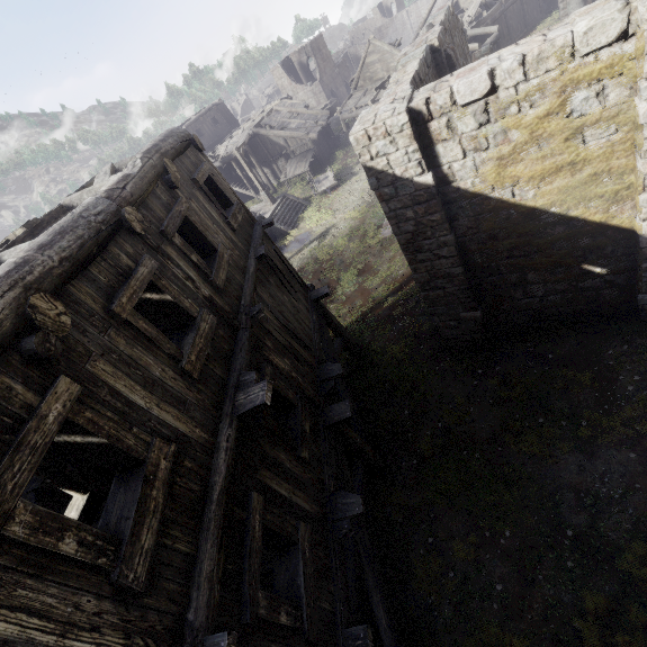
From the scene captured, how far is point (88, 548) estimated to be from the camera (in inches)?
112

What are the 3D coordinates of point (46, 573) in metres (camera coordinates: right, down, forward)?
(-1.99, 1.79, 2.59)

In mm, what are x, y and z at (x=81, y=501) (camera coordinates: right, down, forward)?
(-3433, 2509, 5094)

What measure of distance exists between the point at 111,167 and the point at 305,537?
8.42 m

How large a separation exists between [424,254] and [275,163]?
3076 cm

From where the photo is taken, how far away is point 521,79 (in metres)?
6.17

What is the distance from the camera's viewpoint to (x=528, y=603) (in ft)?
20.7

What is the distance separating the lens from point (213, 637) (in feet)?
10.4

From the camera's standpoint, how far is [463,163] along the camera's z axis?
7532mm

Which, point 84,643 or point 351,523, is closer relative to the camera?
point 84,643

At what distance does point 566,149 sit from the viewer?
672 cm

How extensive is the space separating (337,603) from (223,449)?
2953 mm

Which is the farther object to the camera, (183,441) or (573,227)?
(573,227)

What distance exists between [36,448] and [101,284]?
2090 mm

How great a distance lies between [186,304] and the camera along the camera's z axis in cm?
542

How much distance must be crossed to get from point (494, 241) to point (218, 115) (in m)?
44.2

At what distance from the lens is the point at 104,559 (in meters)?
2.90

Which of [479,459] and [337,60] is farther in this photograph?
[337,60]

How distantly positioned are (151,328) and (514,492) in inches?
304

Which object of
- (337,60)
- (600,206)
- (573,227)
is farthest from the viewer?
(337,60)

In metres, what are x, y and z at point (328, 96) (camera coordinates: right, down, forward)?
(0.51, -30.67, 47.87)

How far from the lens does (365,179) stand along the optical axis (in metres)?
26.5

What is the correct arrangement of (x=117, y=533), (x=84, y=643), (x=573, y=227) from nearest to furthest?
(x=84, y=643), (x=117, y=533), (x=573, y=227)
